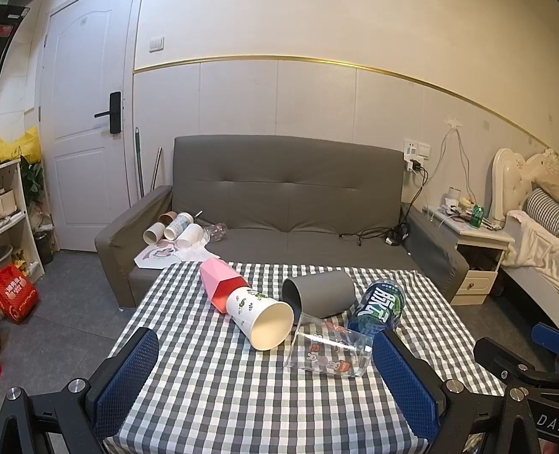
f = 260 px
Give the depth of the spot at pixel (290, 95) relative to the camera. [cm] Number only. Answer: 116.9
Give the depth of the spot at pixel (108, 128) relative to the camera. [cm] Number only. Answer: 120.2
Give the depth of the spot at pixel (293, 73) relative to the camera. [cm] Number only. Answer: 112.8
Give the depth of the spot at pixel (390, 295) relative to the camera. [cm] Number only. Answer: 34.4
